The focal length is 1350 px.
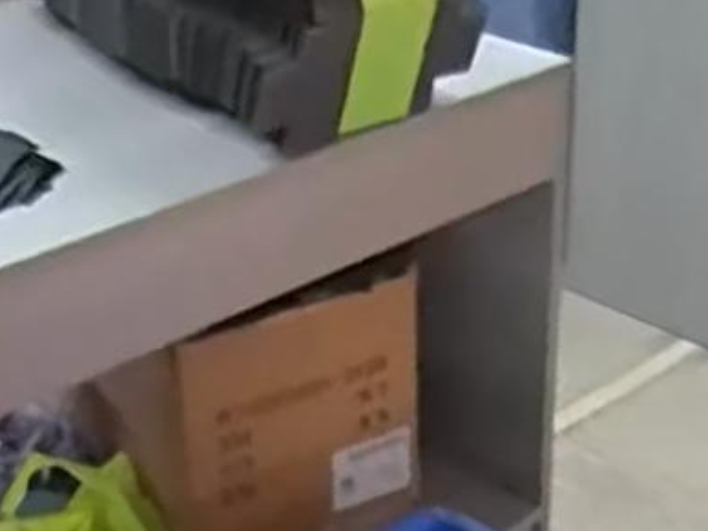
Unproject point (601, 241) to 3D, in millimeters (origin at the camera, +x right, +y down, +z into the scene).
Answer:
(395, -38, 2175)

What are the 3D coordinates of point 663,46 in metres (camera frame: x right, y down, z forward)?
(0.467, -0.331, 2.046)

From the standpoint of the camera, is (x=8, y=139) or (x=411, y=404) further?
(x=411, y=404)

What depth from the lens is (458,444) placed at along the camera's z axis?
4.820 ft

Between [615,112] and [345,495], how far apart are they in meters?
0.934

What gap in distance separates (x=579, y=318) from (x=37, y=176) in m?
1.312

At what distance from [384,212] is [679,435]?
0.913m

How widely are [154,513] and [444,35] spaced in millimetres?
616

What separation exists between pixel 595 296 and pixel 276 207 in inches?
47.13

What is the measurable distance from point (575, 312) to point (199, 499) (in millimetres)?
1008

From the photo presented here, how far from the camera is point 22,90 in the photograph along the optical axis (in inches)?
50.70

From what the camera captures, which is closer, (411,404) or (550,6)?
(411,404)

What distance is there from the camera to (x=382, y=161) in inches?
46.75

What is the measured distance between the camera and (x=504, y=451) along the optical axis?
1481mm

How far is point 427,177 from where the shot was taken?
1.243 metres

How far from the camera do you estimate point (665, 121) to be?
81.39 inches

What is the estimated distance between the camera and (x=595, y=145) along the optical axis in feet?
7.100

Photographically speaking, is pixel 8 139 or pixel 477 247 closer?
pixel 8 139

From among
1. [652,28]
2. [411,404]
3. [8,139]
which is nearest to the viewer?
[8,139]

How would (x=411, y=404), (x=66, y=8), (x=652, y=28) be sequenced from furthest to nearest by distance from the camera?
(x=652, y=28) → (x=411, y=404) → (x=66, y=8)

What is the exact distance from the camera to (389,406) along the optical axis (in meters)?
1.436

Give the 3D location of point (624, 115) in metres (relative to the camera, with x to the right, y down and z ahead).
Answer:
(0.423, -0.234, 2.118)

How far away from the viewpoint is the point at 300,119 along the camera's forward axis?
43.41 inches
